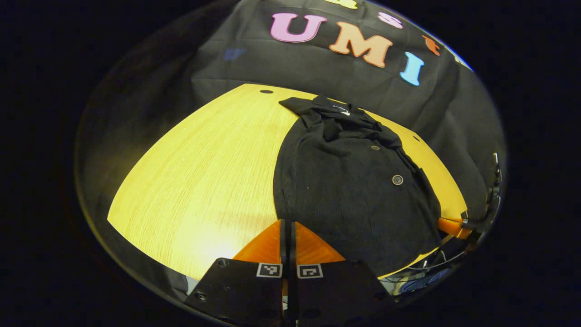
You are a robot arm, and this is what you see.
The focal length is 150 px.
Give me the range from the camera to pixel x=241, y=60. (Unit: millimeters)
524 mm

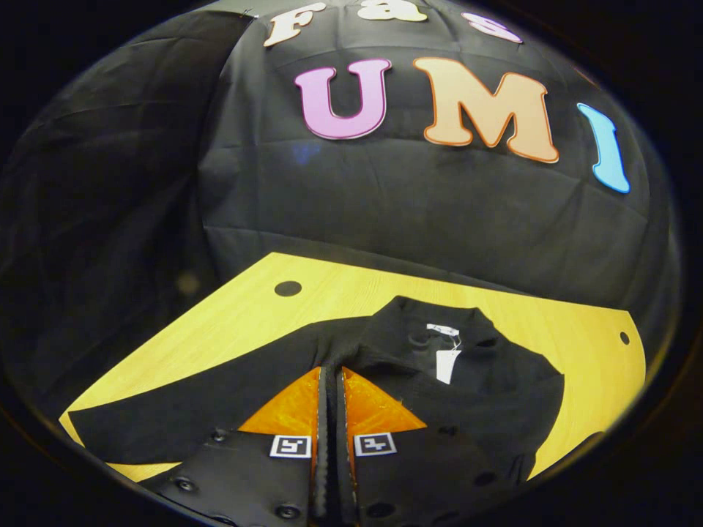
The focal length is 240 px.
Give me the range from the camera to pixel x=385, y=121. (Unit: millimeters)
524 mm

